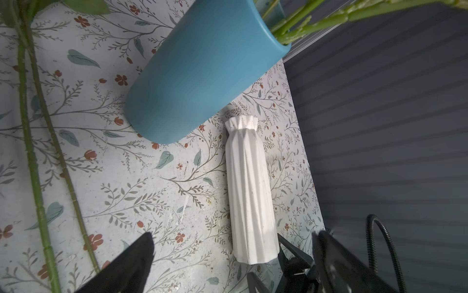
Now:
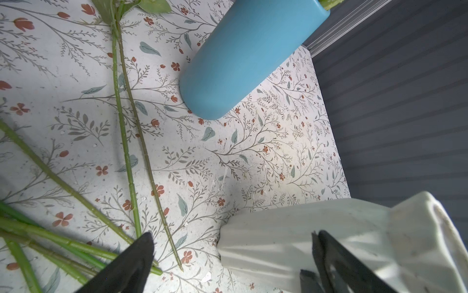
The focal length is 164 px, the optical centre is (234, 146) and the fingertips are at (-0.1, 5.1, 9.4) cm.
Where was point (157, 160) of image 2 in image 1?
[92, 203]
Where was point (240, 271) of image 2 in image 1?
out of view
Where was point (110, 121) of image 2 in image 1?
[17, 161]
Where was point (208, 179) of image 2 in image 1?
[163, 213]
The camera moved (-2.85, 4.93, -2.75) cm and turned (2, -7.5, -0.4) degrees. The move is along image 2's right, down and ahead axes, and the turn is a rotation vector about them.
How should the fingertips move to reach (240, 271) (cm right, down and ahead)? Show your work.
Match in image 1: out of view, so can't triangulate
Estimated depth ~ 23.2 cm
Right of the camera ~ 0.9 cm
Down from the camera ~ 16.5 cm
Offset = (right, down, depth) - fingertips = (0.9, 16.5, 23.2) - (-0.1, 5.1, 9.4) = (1.0, 11.4, 13.8) cm
Between the fingers? no
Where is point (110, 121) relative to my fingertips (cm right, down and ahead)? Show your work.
Match in image 1: (17, 161)
Lens distortion: small
Without the rotation = (17, 161) rotated by (-2, 7.5, 0.4) degrees = (67, 163)
Disparity in x = 67 - 110 = -43 px
Pixels from centre = 67 - 234 = -167 px
Depth = (focal length * move right - pixels from centre * move ahead) / disparity = (164 * (-2.85) - (-167) * (-2.75)) / (-43) = (-467.4 - 459.25) / (-43) = -926.65 / (-43) = 21.6 cm
Right of the camera ~ -16.3 cm
Down from the camera ~ -3.1 cm
Offset = (right, down, depth) - fingertips = (-16.3, -3.1, 21.6) - (-0.1, 5.1, 9.4) = (-16.2, -8.2, 12.2) cm
Between the fingers? no
